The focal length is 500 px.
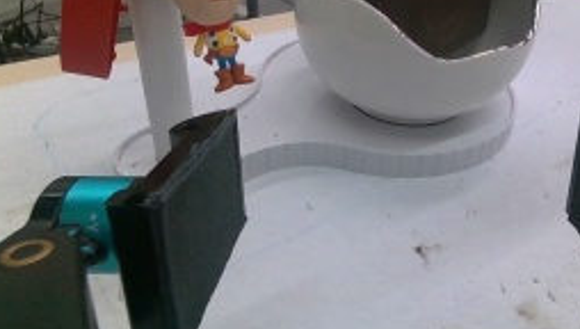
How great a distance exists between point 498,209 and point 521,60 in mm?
79

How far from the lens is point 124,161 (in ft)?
0.859

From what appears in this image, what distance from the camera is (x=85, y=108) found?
32.1 centimetres

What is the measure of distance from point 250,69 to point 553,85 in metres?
0.228

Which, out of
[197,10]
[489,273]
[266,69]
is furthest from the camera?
[266,69]

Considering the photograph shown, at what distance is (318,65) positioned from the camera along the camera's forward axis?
26.5 centimetres

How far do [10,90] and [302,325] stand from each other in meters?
0.255

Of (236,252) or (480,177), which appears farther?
(480,177)

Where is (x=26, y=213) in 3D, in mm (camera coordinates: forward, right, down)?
(248, -119, 22)

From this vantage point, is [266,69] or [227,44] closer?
[227,44]

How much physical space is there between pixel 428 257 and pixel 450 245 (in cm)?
1.4

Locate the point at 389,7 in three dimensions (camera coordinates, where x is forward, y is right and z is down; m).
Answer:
(0.240, 0.050, -0.078)

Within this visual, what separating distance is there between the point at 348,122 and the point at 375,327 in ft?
0.415

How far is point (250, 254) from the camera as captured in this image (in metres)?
0.226

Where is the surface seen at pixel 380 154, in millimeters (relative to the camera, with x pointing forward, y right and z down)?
(263, 49, -6)

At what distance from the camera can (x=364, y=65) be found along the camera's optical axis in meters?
0.240

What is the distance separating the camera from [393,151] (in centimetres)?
26.3

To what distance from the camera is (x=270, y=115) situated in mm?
292

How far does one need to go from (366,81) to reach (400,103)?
0.022 meters

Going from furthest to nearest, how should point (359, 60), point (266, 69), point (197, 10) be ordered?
point (266, 69), point (359, 60), point (197, 10)

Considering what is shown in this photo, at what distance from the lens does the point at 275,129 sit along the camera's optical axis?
0.280 m

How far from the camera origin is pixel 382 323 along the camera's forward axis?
19.6 centimetres

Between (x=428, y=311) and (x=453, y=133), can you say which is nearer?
(x=428, y=311)
